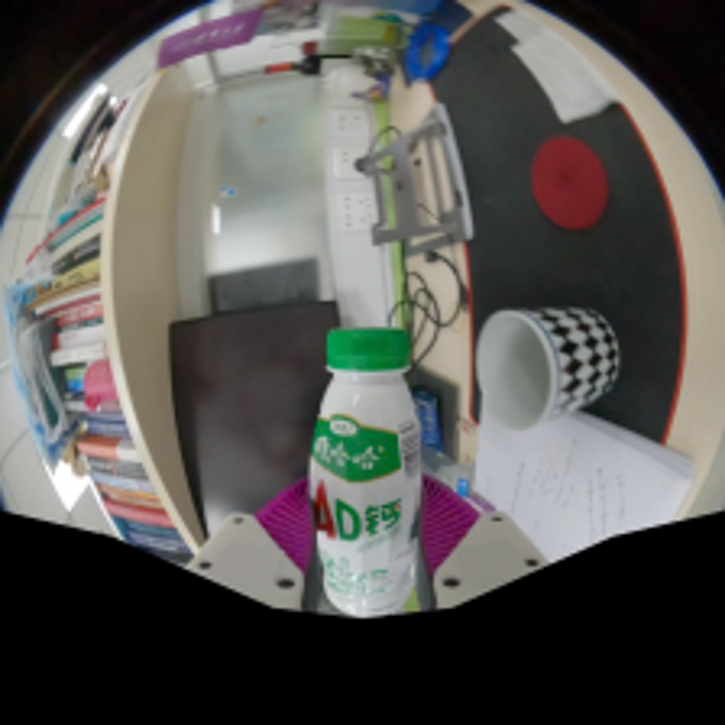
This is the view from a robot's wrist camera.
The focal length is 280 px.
In the comparison between the green cap near 367,347 and the dark panel near 244,406, the closer to the camera is the green cap.
The small plastic bottle near 367,470 is at a depth of 10 centimetres.
The point at 370,386 is at a depth of 10 centimetres.
From where the picture was taken, the point at 386,121 is about 46 centimetres away.
As the crow flies, the green cap near 367,347 to the point at 296,341 is 39 centimetres.
Measured from the camera, the paper cup near 551,360 is 13 centimetres away.
In camera coordinates, the point at 292,351 has a depth of 48 centimetres.
